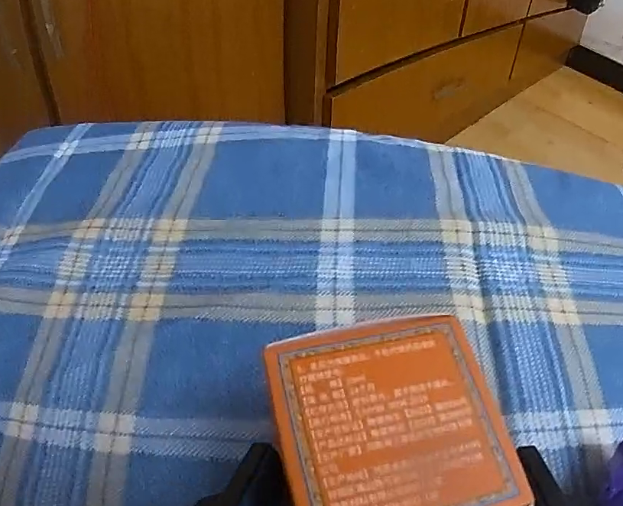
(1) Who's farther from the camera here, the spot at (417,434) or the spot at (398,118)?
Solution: the spot at (398,118)
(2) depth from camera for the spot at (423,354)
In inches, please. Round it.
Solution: 4 in
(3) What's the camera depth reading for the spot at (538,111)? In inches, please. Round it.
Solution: 56 in
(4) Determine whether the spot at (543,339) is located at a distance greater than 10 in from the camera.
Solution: no
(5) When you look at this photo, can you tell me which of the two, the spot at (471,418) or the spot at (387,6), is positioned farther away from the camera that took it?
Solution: the spot at (387,6)
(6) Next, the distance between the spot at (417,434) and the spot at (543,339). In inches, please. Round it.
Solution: 4 in
